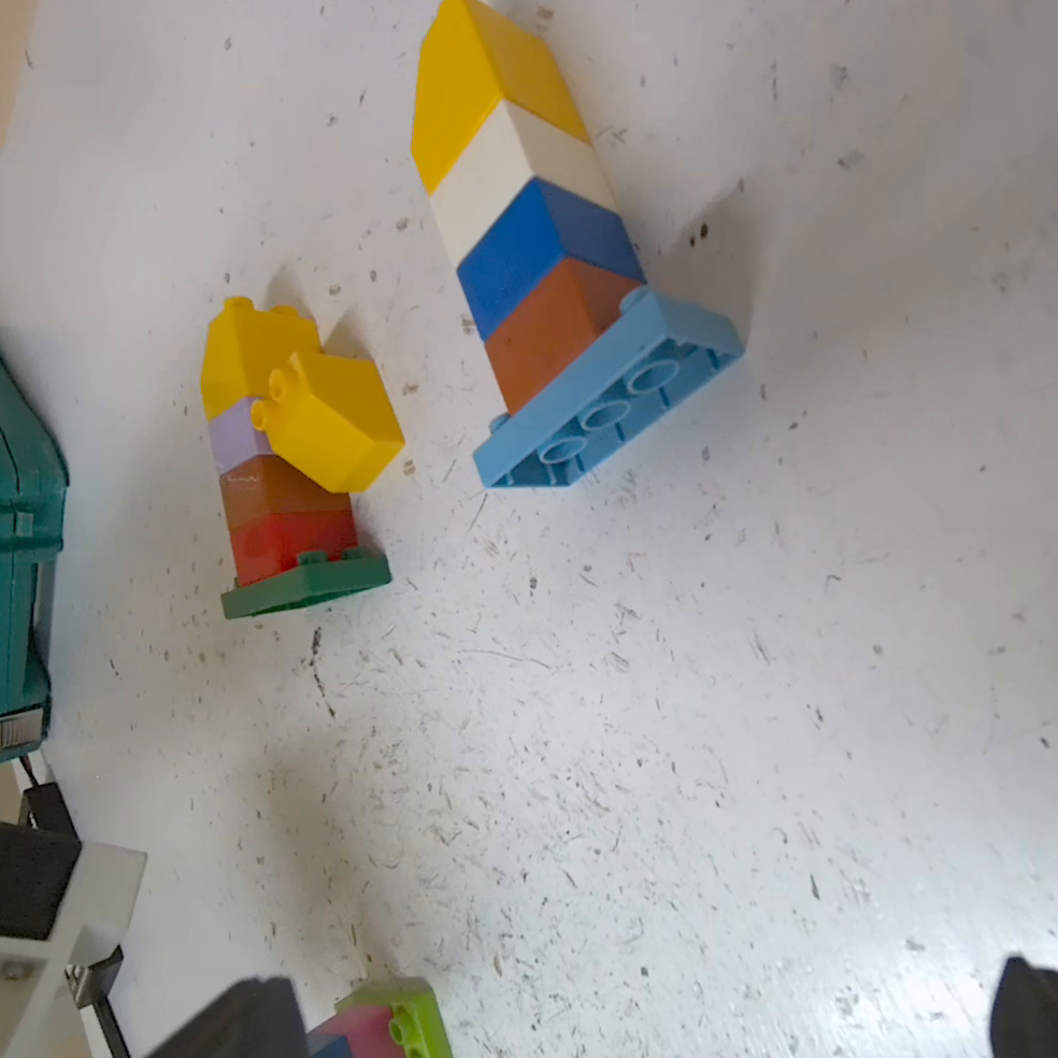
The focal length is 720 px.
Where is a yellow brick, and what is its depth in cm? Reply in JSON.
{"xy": [483, 65], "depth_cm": 16.5}
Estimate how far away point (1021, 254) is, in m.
0.136
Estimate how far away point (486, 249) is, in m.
0.170
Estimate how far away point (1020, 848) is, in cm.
14.9
